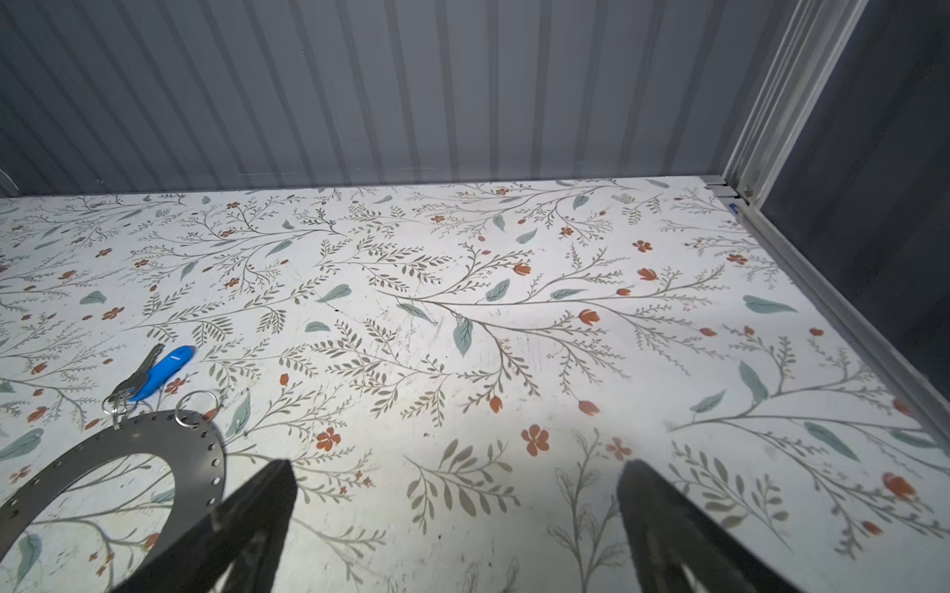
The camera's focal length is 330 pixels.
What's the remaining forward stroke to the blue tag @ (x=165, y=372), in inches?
5.6
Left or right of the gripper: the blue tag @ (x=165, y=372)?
left
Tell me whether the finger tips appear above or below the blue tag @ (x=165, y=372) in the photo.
below
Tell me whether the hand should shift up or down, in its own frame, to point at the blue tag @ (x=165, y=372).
down
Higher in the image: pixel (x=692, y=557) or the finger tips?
the finger tips
